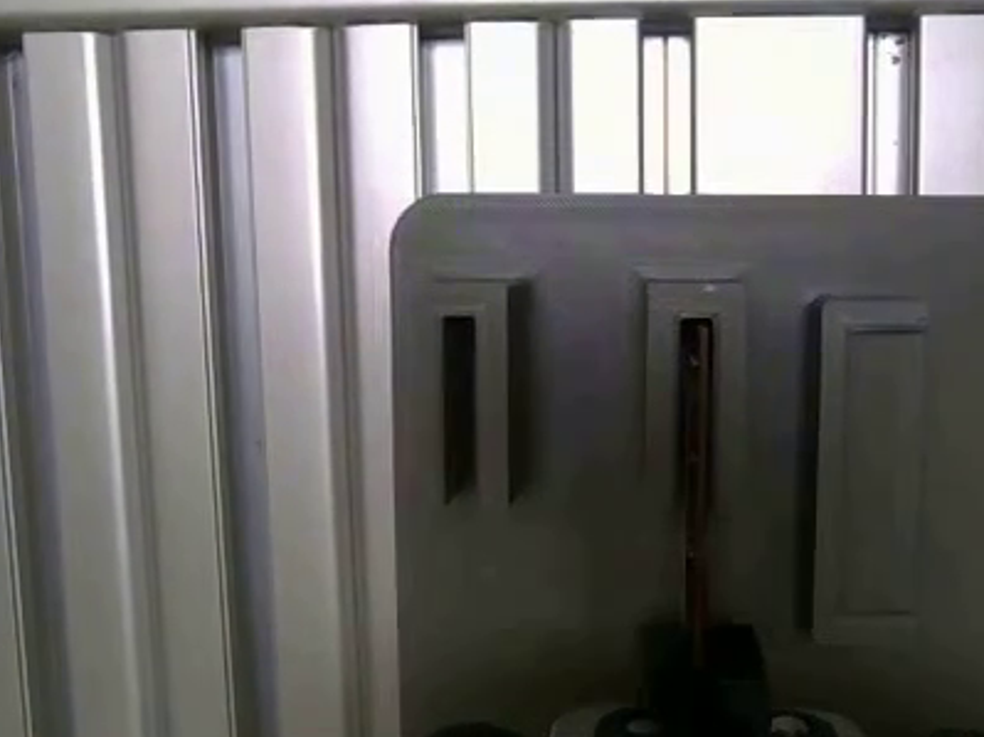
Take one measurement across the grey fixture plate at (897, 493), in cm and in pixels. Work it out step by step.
Actual size ≈ 9.3 cm
Edges: (896, 729), (900, 199)
Size in the image = √((900 - 896)² + (729 - 199)²) = 530 px
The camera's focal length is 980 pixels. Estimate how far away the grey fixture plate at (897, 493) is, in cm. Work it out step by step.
Depth = focal length × actual size / size in the image = 980 × 9.3 / 530 = 17.2 cm
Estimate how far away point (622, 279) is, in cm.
16.4
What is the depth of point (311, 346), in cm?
17.6
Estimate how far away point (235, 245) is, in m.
0.176
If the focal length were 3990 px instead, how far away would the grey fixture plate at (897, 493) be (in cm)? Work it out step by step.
Depth = focal length × actual size / size in the image = 3990 × 9.3 / 530 = 70.0 cm
